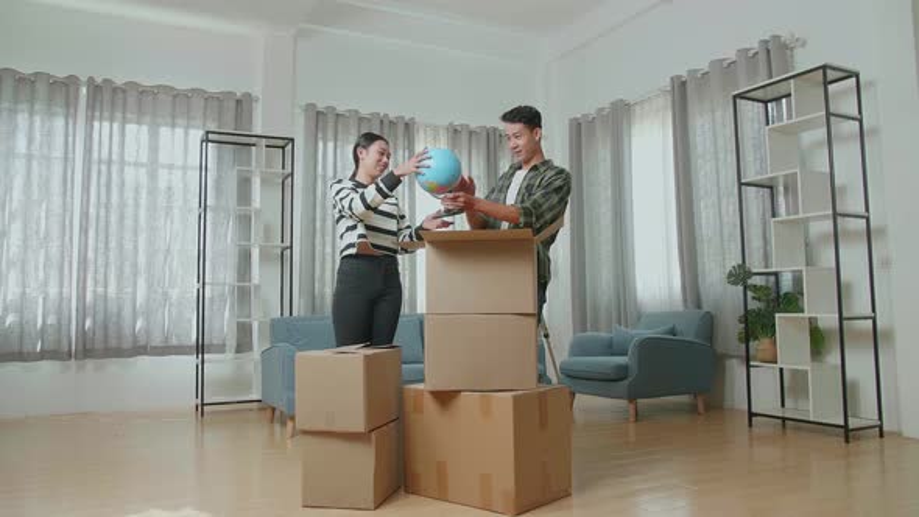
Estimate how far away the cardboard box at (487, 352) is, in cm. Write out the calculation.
Endpoints: (424, 352), (538, 352)
Actual size ≈ 37.6 cm
Size in pixels = 538 - 424 = 114 px
Focal length ≈ 700 px
Distance = focal length · actual size / size in pixels = 700 · 37.6 / 114 = 230.9 cm
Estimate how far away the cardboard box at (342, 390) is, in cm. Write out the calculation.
Endpoints: (295, 390), (401, 390)
Actual size ≈ 35.1 cm
Size in pixels = 401 - 295 = 106 px
Distance = focal length · actual size / size in pixels = 700 · 35.1 / 106 = 231.8 cm
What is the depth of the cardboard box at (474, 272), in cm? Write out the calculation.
Endpoints: (425, 272), (537, 272)
Actual size ≈ 37.3 cm
Size in pixels = 537 - 425 = 112 px
Distance = focal length · actual size / size in pixels = 700 · 37.3 / 112 = 233.1 cm
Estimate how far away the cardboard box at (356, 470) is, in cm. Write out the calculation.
Endpoints: (300, 464), (401, 464)
Actual size ≈ 34.3 cm
Size in pixels = 401 - 300 = 101 px
Distance = focal length · actual size / size in pixels = 700 · 34.3 / 101 = 237.7 cm
